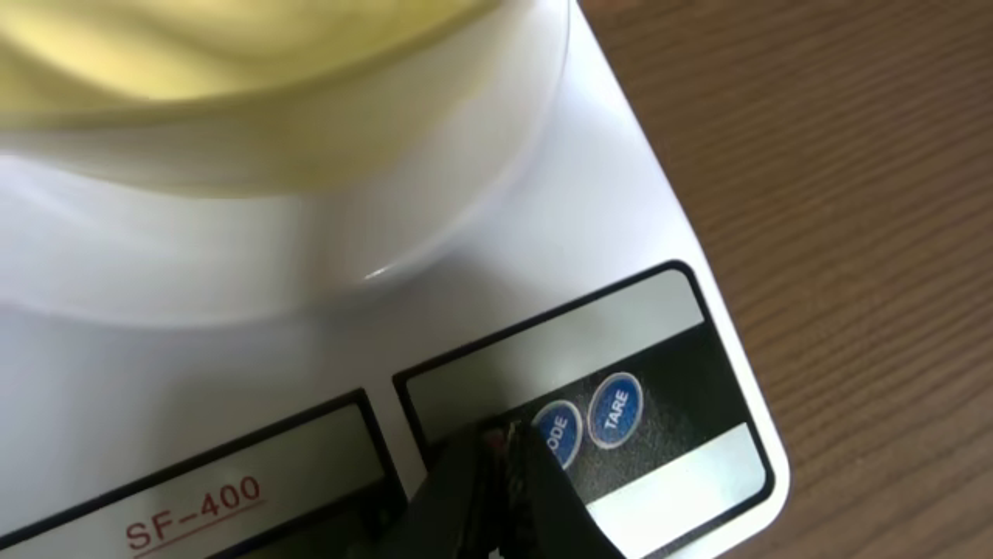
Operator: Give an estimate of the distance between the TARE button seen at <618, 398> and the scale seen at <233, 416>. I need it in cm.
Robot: roughly 7.4 centimetres
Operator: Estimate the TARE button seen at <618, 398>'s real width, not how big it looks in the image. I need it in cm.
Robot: roughly 1.1 centimetres
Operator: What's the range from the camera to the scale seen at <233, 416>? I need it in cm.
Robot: roughly 9.2 centimetres
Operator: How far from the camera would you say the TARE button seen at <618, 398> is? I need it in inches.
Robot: roughly 4.1 inches
